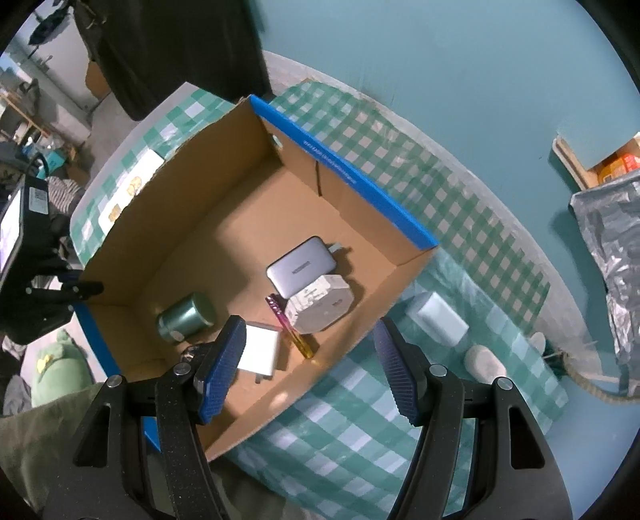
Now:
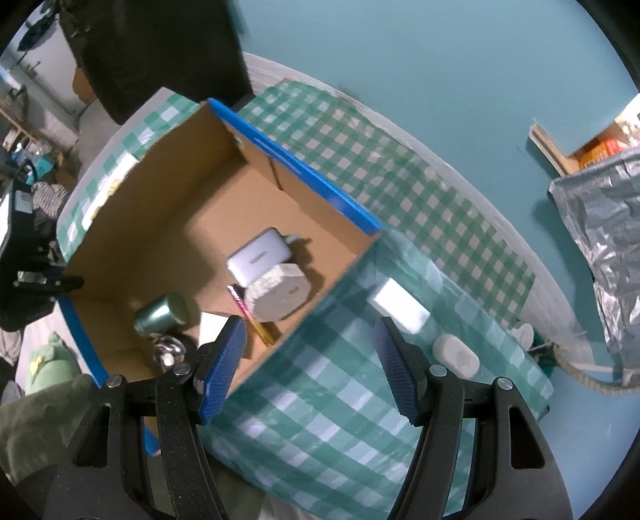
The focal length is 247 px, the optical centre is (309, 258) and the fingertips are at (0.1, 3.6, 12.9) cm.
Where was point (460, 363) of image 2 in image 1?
[489, 373]
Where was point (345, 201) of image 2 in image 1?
[402, 214]
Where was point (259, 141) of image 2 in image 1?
[308, 144]
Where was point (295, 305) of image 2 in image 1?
[337, 316]
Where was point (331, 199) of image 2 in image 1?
[386, 211]
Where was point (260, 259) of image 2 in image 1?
[303, 269]
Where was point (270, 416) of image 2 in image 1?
[302, 428]
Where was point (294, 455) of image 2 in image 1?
[323, 464]
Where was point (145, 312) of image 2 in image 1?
[168, 315]
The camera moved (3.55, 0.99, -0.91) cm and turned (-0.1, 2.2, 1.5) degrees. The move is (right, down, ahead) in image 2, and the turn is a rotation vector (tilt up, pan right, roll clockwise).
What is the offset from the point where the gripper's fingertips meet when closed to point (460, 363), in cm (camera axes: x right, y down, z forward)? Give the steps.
Same point in image 1: (489, 373)
Lens distortion: too large to triangulate
Depth by eye: about 23.5 cm
Right of the camera: about 18.0 cm
Down from the camera: about 12.4 cm
From the fingertips = (right, down, depth) - fingertips = (18.0, 12.4, 23.5) - (0.1, 3.6, 12.9) = (17.9, 8.8, 10.6) cm
Is that point where the fingertips would close? no
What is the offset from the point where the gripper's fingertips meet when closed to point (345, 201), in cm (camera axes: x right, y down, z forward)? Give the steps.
Same point in image 1: (402, 214)
Lens distortion: too large to triangulate
Depth by eye: about 18.5 cm
Right of the camera = (x - centre x) * depth / focal length = (345 - 309) * 18.5 / 247 = 2.7 cm
Down from the camera = (y - centre y) * depth / focal length = (201 - 258) * 18.5 / 247 = -4.3 cm
From the fingertips = (right, down, depth) - fingertips = (2.7, -4.3, 18.5) - (0.1, 3.6, 12.9) = (2.6, -7.9, 5.6) cm
Is that point where the fingertips would close? no
